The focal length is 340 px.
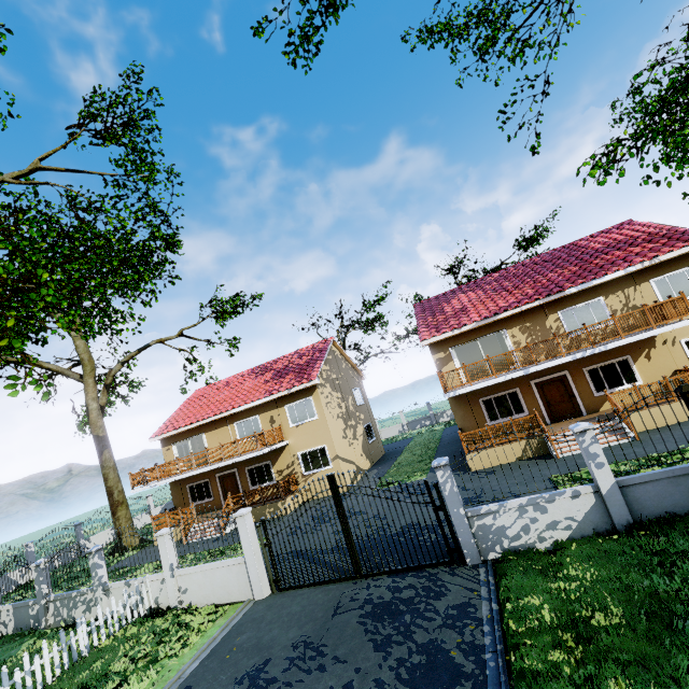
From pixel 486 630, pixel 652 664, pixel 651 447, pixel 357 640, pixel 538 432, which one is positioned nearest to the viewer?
pixel 652 664

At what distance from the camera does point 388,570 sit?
932 centimetres

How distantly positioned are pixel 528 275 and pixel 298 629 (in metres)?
20.0

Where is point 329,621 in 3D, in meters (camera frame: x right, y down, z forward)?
(-0.34, 6.40, 7.95)

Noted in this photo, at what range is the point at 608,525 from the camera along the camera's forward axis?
25.4ft

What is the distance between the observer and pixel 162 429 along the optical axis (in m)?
24.8

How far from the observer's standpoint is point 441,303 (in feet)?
72.5

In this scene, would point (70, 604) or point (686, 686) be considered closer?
point (686, 686)

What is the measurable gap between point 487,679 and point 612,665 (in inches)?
68.5

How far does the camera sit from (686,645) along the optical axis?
464 cm

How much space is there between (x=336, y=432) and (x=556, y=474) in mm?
12227

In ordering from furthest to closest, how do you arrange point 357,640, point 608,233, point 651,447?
1. point 608,233
2. point 651,447
3. point 357,640

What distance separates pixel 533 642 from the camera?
5.44m

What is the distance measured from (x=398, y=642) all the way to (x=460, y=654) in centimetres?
126

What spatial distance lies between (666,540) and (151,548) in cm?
2536

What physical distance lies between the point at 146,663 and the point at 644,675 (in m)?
10.4

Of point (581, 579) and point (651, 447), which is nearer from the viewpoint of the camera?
point (581, 579)

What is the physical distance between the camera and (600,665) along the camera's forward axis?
4.82 m

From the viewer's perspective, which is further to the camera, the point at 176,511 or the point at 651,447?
the point at 176,511

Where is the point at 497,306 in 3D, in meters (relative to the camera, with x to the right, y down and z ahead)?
(8.13, -2.03, 18.27)

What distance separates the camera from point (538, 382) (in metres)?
17.3

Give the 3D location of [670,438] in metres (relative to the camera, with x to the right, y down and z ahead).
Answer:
(11.76, 3.40, 12.45)

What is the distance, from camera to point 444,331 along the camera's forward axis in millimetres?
18297
